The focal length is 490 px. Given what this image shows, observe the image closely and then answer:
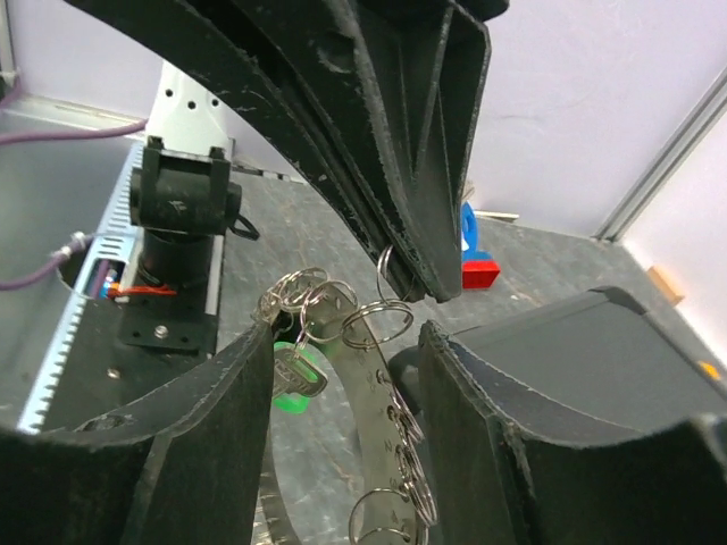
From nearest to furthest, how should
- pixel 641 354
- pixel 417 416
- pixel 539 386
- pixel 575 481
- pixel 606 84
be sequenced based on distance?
pixel 575 481, pixel 417 416, pixel 539 386, pixel 641 354, pixel 606 84

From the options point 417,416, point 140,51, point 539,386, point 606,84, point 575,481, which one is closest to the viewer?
point 575,481

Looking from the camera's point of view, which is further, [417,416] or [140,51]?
[140,51]

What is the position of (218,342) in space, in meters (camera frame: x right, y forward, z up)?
(-0.134, 0.451, -0.065)

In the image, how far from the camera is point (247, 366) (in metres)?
0.108

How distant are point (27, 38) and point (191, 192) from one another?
0.422 meters

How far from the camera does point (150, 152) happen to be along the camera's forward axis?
366 mm

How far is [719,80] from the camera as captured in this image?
778 millimetres

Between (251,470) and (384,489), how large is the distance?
1.63 inches

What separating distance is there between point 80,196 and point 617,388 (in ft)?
1.868

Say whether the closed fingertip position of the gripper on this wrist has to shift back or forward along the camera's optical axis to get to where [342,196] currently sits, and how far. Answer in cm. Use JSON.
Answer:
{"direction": "back", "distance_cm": 2.1}

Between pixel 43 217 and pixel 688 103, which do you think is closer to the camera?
pixel 43 217

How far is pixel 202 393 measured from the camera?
0.089 metres

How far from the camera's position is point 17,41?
0.597 m

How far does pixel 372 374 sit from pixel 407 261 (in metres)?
0.037

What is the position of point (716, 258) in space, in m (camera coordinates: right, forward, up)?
(0.550, 0.775, 0.022)

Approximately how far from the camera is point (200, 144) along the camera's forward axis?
380mm

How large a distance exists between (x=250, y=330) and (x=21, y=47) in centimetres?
68.5

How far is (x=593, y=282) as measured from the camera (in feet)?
2.519

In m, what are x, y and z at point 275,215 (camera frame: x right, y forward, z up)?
(-0.113, 0.625, 0.073)

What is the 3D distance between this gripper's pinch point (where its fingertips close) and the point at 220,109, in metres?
0.290

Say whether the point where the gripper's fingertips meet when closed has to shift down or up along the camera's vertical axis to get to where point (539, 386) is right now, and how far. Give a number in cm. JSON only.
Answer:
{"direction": "down", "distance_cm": 7.3}

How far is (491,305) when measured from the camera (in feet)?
2.071

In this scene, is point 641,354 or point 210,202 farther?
point 641,354

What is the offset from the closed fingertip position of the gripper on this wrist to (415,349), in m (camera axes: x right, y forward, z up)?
(0.044, 0.223, -0.041)

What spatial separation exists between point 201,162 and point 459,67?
0.284m

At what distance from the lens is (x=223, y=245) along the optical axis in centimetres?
55.0
